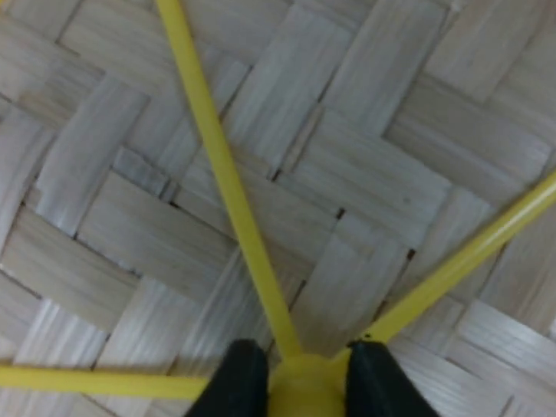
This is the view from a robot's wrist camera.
<question>How far into the scene is the spot at pixel (444, 287), counting from the camera? No need to be exact. Don't use digits.</question>
<answer>Thirteen centimetres</answer>
<question>Depth reading at the spot at pixel (213, 104)? No need to be exact. Don't use digits.</question>
<answer>Fourteen centimetres</answer>
<question>the camera and the spot at pixel (422, 31) less than 30 centimetres apart? Return a boolean.</question>
<answer>True</answer>
<question>distance camera the spot at pixel (294, 73)
No need to be exact. Don't use digits.</question>
<answer>Fourteen centimetres</answer>
<question>Need depth of the spot at pixel (11, 44) from the camera. No need to be exact. Don't use digits.</question>
<answer>Fifteen centimetres</answer>
